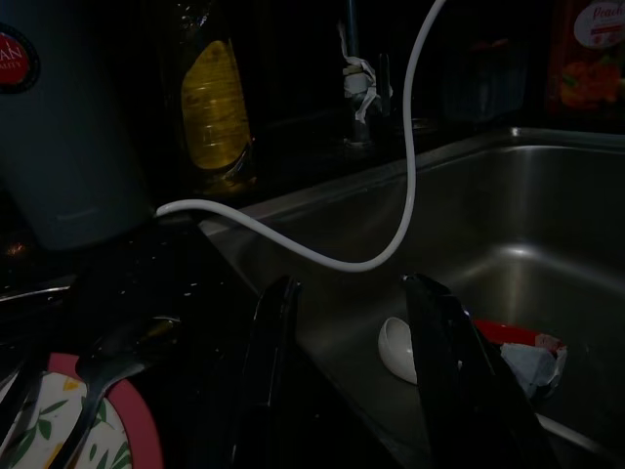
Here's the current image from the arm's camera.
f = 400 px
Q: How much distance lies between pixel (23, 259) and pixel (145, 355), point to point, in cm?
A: 23.3
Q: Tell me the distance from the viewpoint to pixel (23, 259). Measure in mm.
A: 349
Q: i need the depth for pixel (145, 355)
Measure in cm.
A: 19.6
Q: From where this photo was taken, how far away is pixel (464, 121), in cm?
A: 60.9
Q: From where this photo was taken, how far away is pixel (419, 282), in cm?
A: 10.2
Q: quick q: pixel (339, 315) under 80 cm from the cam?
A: yes
